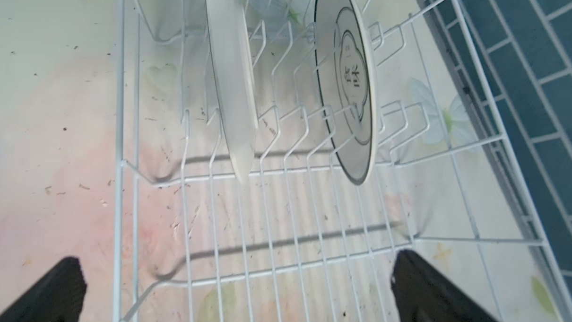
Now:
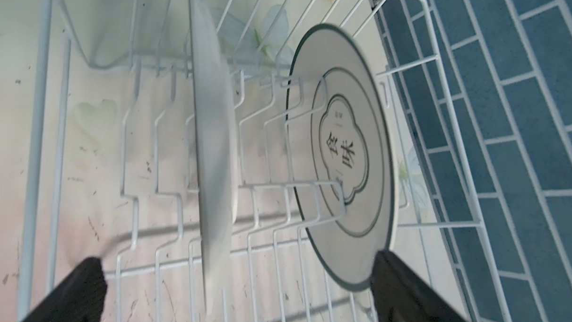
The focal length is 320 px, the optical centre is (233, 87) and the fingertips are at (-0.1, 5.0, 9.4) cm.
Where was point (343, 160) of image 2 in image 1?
[354, 83]
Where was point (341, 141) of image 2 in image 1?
[350, 69]
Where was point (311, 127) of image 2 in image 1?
[333, 70]
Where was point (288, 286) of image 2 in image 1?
[326, 209]
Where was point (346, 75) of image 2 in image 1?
[349, 11]
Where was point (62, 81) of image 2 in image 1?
[136, 49]
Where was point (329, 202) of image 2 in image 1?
[350, 124]
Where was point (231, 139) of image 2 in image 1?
[243, 57]
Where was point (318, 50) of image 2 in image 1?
out of view
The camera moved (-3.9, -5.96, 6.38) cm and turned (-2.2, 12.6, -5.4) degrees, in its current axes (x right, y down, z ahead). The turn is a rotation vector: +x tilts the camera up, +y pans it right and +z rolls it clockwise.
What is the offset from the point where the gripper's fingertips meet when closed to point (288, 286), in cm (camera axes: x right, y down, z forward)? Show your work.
In image 1: (326, 209)
Lens distortion: small
Without the rotation = (326, 209) rotated by (2.2, -12.6, 5.4) degrees = (242, 196)
Shift in y = 196 - 286 = -90 px
Pixels from centre = 196 - 87 = 109 px
Depth = (focal length * move down - pixels from centre * move ahead) / shift = (320 * (-5.96) - 109 * 6.38) / (-90) = (-1907.2 - 695.42) / (-90) = -2602.62 / (-90) = 28.9 cm
Right of the camera ~ 4.9 cm
Down from the camera ~ 16.7 cm
Offset = (right, down, depth) - fingertips = (4.9, 16.7, 28.9) - (-0.1, 5.0, 9.4) = (5.0, 11.7, 19.5) cm
Between the fingers? no
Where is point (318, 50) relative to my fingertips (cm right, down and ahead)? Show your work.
In image 1: out of view, so can't triangulate
Depth by eye ~ 26.4 cm
Right of the camera ~ 7.0 cm
Down from the camera ~ -2.9 cm
Offset = (right, down, depth) - fingertips = (7.0, -2.9, 26.4) - (-0.1, 5.0, 9.4) = (7.1, -7.9, 17.0) cm
Between the fingers? no
